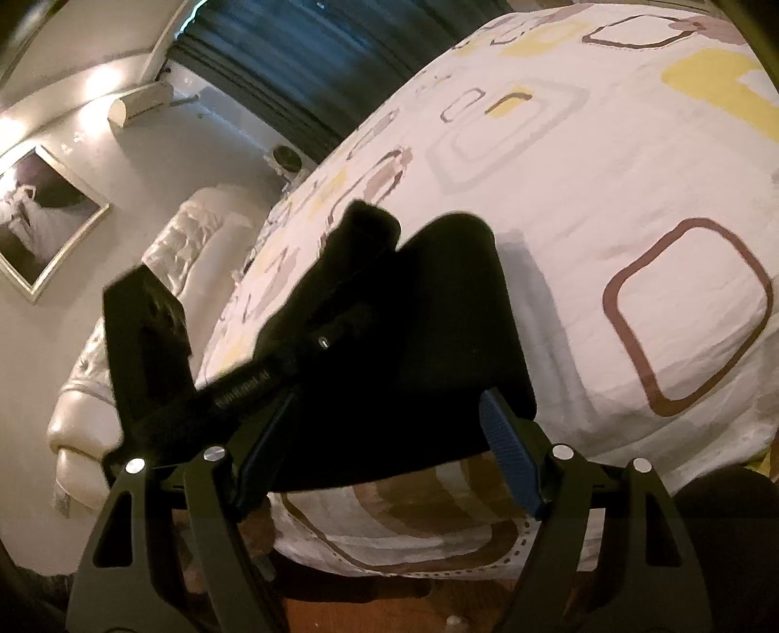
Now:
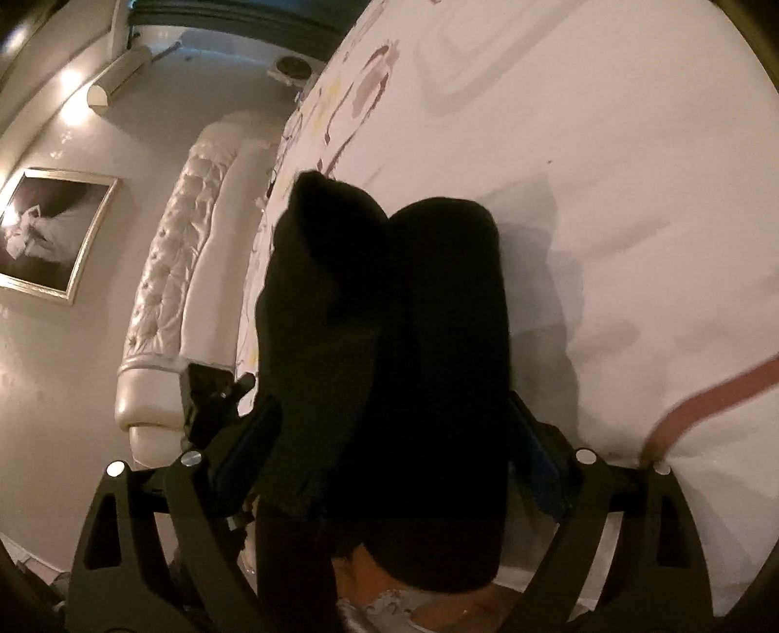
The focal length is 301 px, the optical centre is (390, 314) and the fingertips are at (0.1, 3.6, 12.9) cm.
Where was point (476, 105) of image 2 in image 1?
[477, 188]
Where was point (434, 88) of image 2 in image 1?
[446, 179]
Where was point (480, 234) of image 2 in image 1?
[482, 234]
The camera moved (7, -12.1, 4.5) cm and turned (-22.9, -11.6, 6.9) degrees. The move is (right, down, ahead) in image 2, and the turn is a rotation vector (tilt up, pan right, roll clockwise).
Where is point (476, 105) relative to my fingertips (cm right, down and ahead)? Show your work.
Match in image 1: (477, 188)
Lens distortion: too large to triangulate
Estimated depth ≈ 15.3 cm
Right of the camera ≈ 5.6 cm
Down from the camera ≈ -13.5 cm
Offset = (right, down, depth) - fingertips = (5.6, -13.5, 15.3) - (0.1, 3.6, 12.9) = (5.5, -17.1, 2.4) cm
Between the fingers? no
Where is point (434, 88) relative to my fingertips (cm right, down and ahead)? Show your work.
Match in image 1: (446, 179)
Lens distortion: too large to triangulate
Estimated depth ≈ 20.1 cm
Right of the camera ≈ 3.8 cm
Down from the camera ≈ -19.3 cm
Offset = (right, down, depth) - fingertips = (3.8, -19.3, 20.1) - (0.1, 3.6, 12.9) = (3.7, -22.9, 7.2) cm
Between the fingers? no
